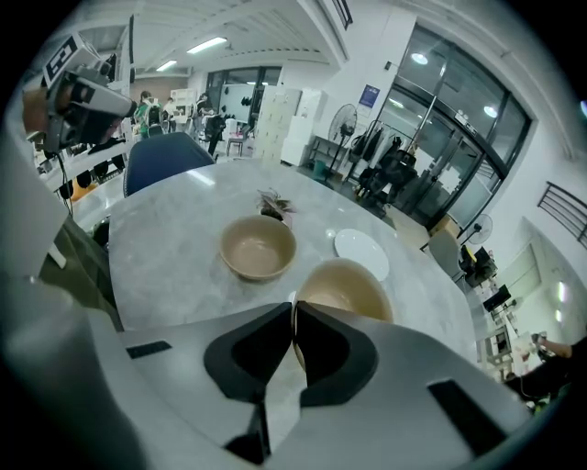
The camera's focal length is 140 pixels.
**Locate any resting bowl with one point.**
(258, 247)

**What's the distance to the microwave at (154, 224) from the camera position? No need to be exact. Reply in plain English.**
I can't see the microwave here.

